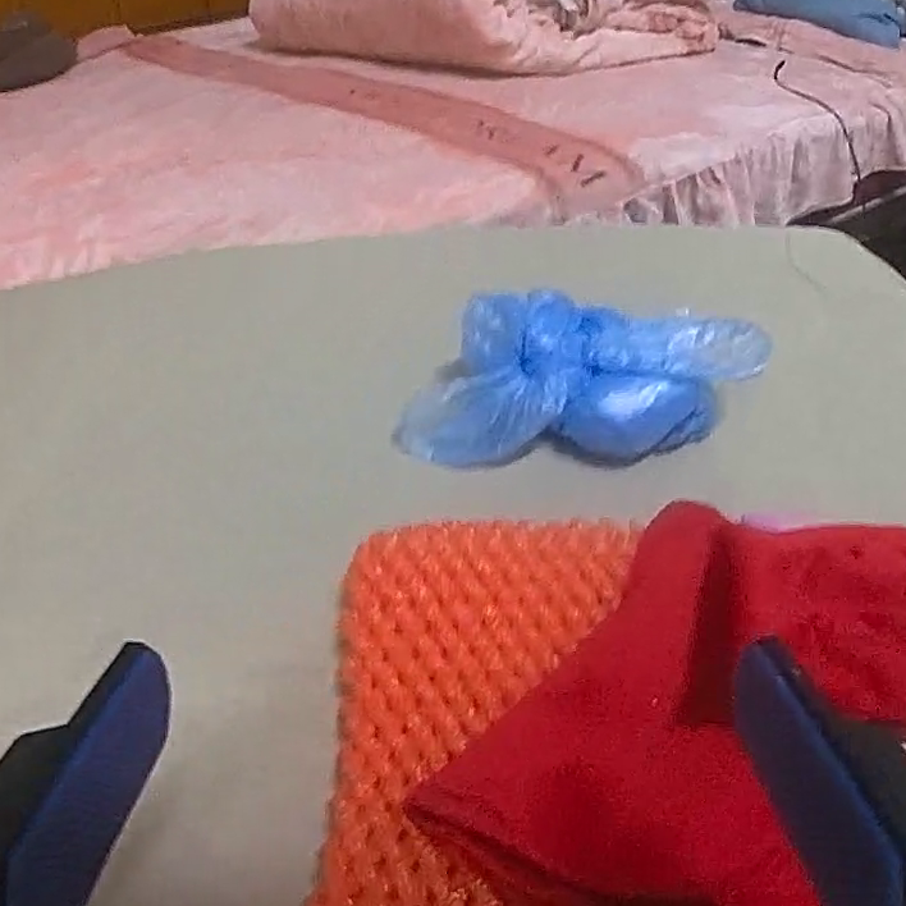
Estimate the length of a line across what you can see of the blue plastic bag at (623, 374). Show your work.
Actual size ≈ 12.1 cm
Edges: (439, 381), (762, 369)
Size in pixels = sqrt((762 - 439)^2 + (381 - 369)^2) = 323 px
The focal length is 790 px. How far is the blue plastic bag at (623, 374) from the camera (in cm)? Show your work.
Distance = focal length * actual size / size in pixels = 790 * 12.1 / 323 = 29.6 cm
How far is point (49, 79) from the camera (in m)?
1.35
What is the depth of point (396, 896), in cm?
14.7
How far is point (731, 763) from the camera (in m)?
0.15
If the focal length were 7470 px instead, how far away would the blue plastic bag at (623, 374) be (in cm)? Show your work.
Distance = focal length * actual size / size in pixels = 7470 * 12.1 / 323 = 279.8 cm
